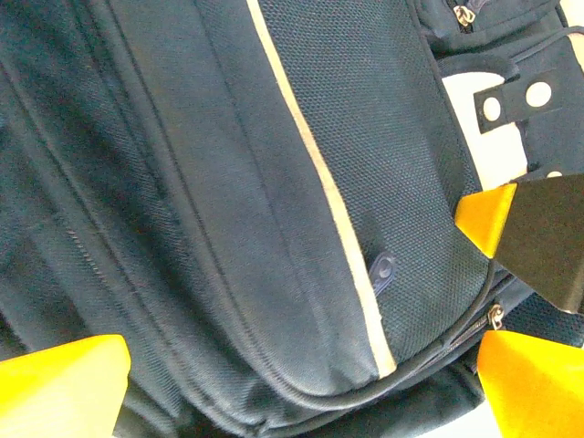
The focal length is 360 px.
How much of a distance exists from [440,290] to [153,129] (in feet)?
0.43

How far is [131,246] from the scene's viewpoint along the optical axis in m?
0.12

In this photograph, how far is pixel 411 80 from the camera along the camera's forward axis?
0.16 m

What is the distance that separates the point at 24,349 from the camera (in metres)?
0.12

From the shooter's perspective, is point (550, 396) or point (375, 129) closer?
point (550, 396)

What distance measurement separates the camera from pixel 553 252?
12.3 centimetres

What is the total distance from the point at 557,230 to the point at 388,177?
62mm

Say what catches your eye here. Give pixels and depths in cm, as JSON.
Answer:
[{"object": "fabric", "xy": [183, 202], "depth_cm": 11.0}]

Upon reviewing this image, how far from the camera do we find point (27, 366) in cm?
7.4

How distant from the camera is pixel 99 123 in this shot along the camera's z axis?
113 millimetres

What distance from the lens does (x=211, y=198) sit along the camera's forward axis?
113 mm

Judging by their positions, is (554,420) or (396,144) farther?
(396,144)

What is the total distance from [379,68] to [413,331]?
114 mm

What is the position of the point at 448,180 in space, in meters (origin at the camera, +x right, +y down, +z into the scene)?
(0.072, -0.018, 0.162)

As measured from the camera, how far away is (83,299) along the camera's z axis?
121 millimetres

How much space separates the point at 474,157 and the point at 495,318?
83mm

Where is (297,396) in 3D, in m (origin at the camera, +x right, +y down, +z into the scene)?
(0.003, 0.067, 0.135)

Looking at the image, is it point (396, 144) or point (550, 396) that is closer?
point (550, 396)
